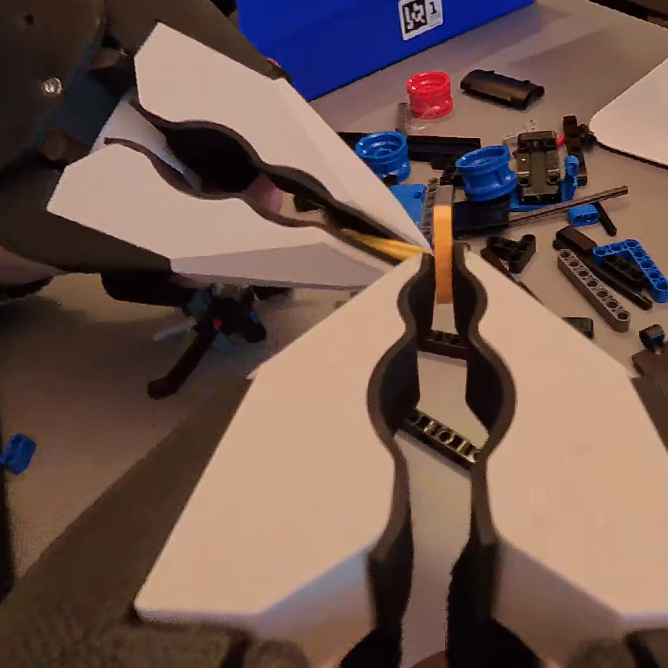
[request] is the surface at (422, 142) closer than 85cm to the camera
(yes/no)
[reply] Yes.
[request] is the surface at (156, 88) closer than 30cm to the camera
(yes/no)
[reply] Yes.
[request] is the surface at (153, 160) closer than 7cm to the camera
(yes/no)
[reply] No.
